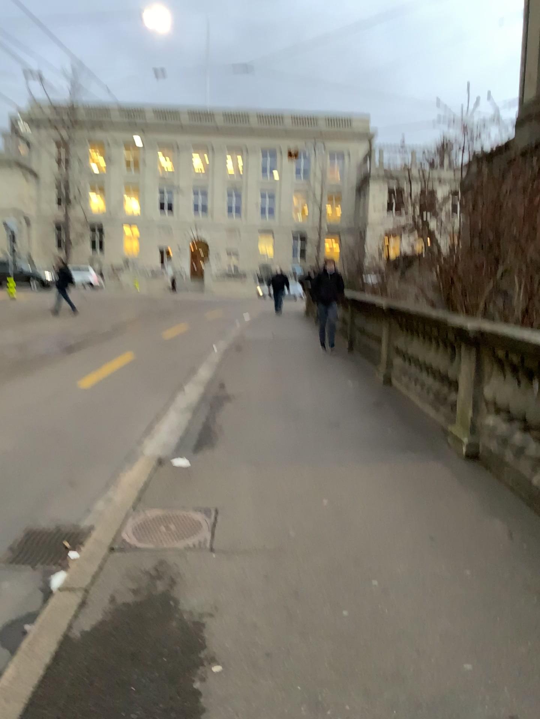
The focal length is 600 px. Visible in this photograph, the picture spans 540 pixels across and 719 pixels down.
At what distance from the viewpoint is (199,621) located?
2531 millimetres

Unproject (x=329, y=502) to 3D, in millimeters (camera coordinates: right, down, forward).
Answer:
(389, 980, 3852)

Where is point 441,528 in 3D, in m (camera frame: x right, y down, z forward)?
(1.01, 1.03, 3.47)

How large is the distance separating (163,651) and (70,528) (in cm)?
163

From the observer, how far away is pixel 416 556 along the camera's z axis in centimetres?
313

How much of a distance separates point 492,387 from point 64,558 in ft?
10.7

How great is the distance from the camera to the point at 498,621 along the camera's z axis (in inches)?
101

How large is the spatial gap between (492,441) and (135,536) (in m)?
2.75

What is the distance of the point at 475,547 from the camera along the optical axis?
323 centimetres

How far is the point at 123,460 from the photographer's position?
4977mm

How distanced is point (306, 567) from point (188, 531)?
2.49 feet

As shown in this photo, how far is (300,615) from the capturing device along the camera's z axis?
101 inches

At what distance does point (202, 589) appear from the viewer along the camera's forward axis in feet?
9.13

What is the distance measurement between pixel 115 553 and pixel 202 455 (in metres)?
1.72

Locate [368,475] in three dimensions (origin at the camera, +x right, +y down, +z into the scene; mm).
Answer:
(736, 911, 4398)

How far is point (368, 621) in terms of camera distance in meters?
2.55

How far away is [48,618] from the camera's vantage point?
2512 mm
